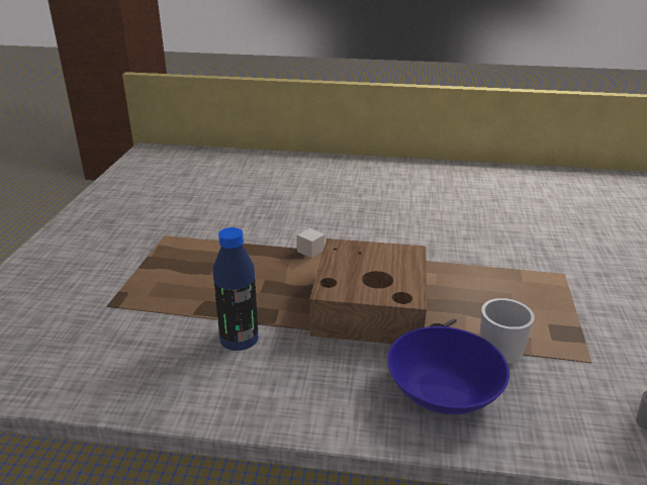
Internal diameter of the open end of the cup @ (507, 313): 6 centimetres
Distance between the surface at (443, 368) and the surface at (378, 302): 12 centimetres
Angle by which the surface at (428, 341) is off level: 59 deg
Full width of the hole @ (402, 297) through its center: 3 centimetres
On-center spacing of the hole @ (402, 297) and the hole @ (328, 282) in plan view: 10 centimetres
